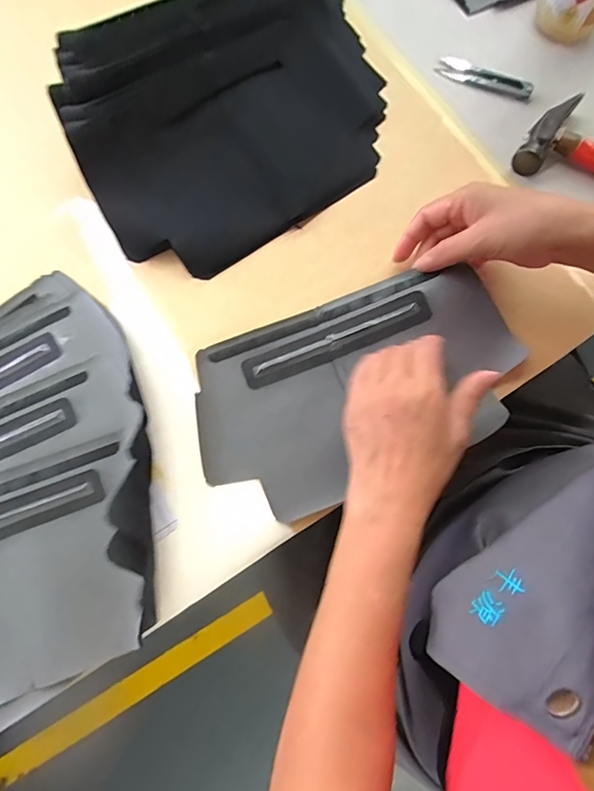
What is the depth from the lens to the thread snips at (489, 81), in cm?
46.7
